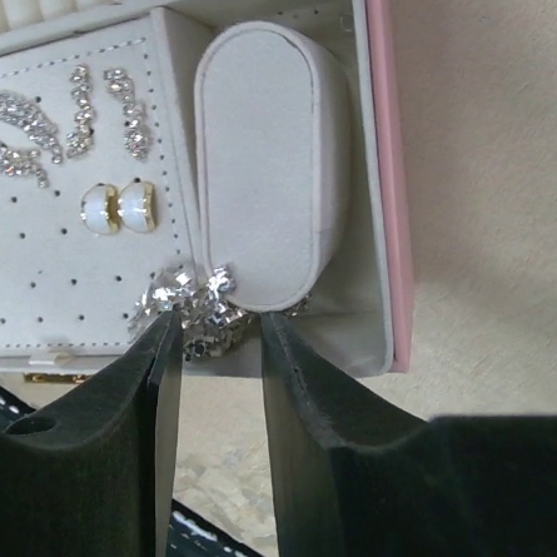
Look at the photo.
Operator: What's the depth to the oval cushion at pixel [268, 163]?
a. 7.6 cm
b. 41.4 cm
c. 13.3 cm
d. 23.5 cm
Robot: c. 13.3 cm
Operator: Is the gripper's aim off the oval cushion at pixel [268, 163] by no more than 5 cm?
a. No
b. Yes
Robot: b. Yes
